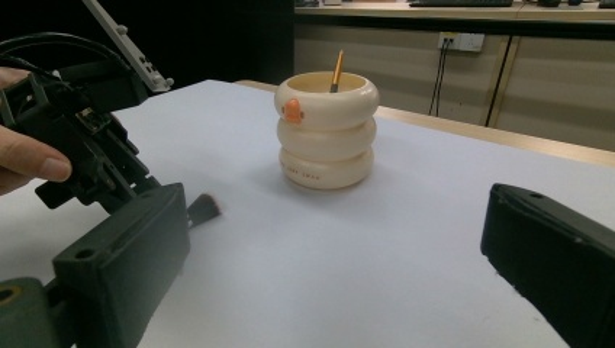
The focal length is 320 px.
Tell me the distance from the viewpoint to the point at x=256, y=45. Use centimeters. 145.6 centimeters
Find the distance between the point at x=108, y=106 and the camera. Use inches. 8.7 inches
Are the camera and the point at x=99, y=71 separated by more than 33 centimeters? No
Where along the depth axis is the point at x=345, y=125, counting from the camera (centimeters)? 28.2 centimeters
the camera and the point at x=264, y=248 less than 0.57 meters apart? Yes
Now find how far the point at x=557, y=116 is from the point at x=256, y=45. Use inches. 51.8 inches
